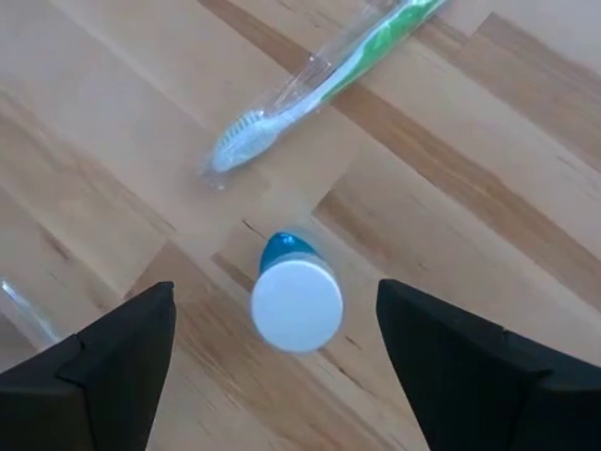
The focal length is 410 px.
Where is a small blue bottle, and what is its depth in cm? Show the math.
Pixel: (296, 298)
Edges: (256, 284), (344, 306)
Span in pixels = sqrt((344 - 256)^2 + (306 - 284)^2) = 91 px
Real span: about 2.1 cm
Depth = focal length * real span / span in pixels = 410 * 2.1 / 91 = 9.5 cm
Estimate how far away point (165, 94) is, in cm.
19.5
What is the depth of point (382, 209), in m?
0.18
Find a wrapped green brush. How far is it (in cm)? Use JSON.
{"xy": [327, 85], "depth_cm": 17.0}
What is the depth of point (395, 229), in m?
0.18
